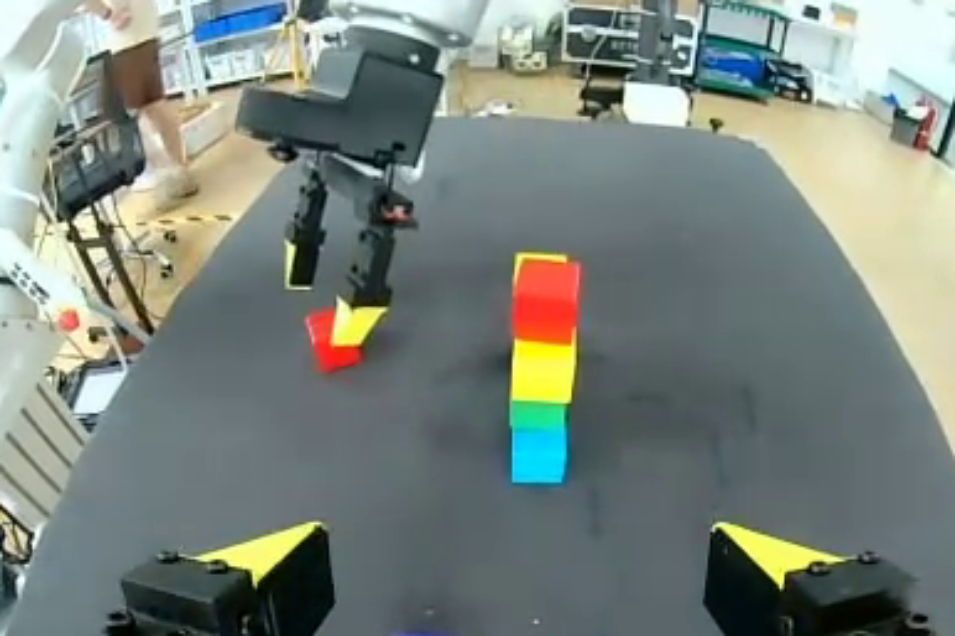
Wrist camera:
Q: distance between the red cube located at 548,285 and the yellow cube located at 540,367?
Close to 4.2 cm.
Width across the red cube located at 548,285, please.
I'd say 3.0 cm.
